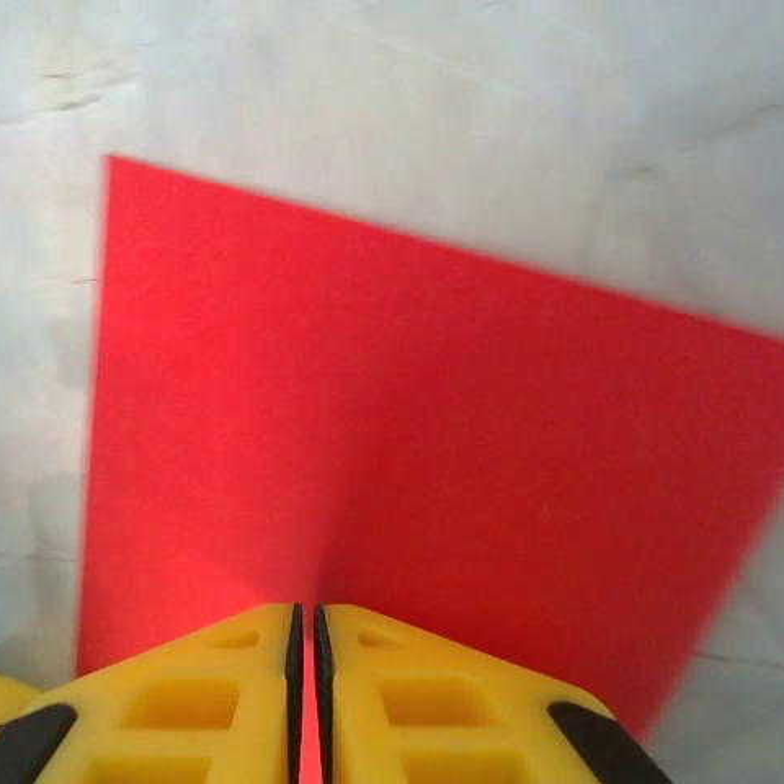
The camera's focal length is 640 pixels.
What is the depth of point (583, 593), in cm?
7.5
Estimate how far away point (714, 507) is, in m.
0.066
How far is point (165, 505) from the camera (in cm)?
10.9
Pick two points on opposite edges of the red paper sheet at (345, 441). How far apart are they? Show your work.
Actual size: about 9.9 cm
Edges: (93, 414), (780, 488)
Size in the image = sqrt((780 - 93)^2 + (488 - 414)^2) = 691 px
